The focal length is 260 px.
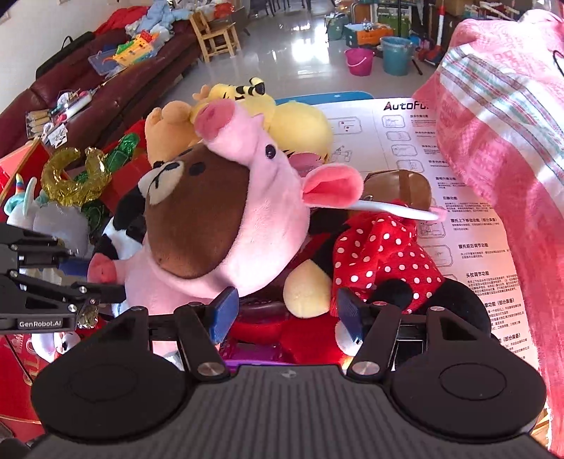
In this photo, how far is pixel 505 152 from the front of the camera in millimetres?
173

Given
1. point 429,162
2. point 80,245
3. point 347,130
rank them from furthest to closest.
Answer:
point 347,130 > point 429,162 > point 80,245

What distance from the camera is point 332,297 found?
7.12 inches

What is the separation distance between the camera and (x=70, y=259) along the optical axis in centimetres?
19.9

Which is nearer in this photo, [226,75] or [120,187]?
[120,187]

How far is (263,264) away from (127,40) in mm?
2727

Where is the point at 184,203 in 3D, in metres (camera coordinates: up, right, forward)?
(0.017, -0.068, 0.163)

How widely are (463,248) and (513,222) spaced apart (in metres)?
0.10

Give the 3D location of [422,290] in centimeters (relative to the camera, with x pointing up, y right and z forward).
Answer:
(-4.5, 9.9, 17.5)

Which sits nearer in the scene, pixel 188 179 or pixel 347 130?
pixel 188 179

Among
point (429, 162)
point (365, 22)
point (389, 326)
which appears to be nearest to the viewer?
point (389, 326)

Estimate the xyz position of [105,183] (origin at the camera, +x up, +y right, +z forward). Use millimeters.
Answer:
(65, -257, 301)

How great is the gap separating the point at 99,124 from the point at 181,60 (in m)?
1.11

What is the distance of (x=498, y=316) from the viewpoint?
0.726 ft

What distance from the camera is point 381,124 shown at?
41.8 cm

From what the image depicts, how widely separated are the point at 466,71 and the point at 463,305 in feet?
0.84

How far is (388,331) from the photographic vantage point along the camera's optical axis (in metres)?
0.07

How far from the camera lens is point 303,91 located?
4.754 ft

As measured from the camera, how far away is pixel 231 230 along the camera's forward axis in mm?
152

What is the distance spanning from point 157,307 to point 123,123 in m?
1.59

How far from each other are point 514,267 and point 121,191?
54.0cm

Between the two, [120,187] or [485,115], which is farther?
[120,187]

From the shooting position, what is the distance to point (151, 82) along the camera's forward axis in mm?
1473
